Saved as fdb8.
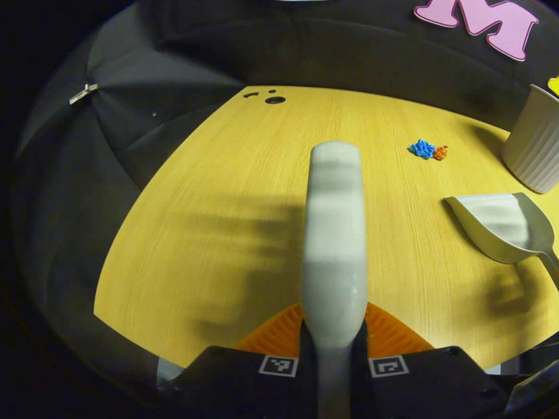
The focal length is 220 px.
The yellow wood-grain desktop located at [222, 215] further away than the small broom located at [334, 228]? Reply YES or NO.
YES
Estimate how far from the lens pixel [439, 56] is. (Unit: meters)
0.289 m
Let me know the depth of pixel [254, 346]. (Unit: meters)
0.086 m
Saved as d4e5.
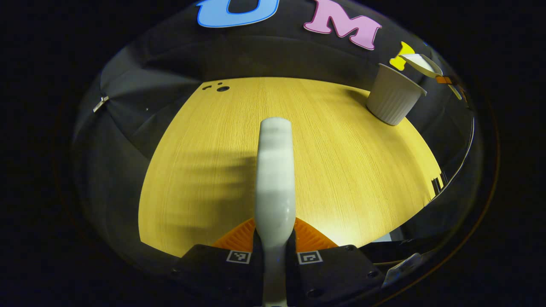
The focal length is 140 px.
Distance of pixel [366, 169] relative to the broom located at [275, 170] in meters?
0.283 m
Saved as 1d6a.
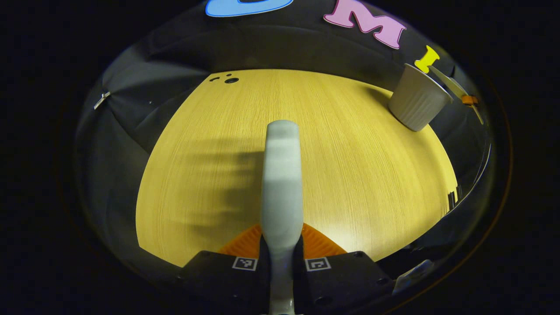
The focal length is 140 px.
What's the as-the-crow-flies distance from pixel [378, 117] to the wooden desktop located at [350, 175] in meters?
0.297 m
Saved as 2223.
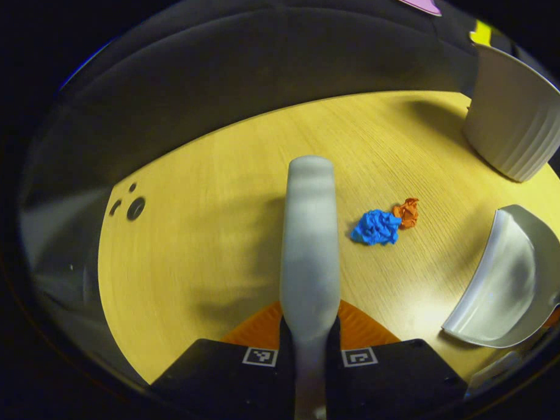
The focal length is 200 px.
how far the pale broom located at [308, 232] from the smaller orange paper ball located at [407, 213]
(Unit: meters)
0.120 m
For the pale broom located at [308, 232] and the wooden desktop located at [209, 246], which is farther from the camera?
the wooden desktop
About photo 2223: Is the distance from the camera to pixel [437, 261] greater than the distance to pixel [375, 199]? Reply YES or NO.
NO
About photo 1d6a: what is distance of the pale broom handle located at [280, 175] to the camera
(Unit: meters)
0.121 m
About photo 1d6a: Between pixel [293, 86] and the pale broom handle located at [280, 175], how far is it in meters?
0.424 m
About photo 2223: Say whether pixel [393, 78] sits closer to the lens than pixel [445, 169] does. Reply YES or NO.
NO
